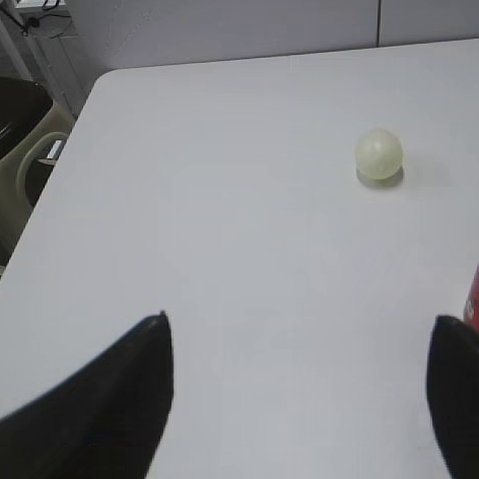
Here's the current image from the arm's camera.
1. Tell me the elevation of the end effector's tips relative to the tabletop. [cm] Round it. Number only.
24
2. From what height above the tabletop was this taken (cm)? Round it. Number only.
35
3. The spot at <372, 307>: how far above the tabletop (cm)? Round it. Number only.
0
